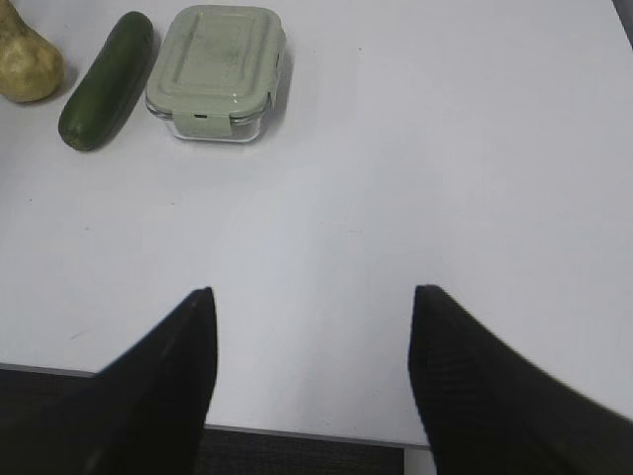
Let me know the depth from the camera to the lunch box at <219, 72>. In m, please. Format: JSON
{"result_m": 0.39}
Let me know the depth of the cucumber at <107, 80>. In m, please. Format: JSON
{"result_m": 0.42}
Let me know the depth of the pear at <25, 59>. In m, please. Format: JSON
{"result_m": 0.43}
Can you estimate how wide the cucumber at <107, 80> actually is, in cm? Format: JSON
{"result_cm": 5}
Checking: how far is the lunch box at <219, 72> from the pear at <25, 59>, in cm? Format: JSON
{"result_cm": 18}
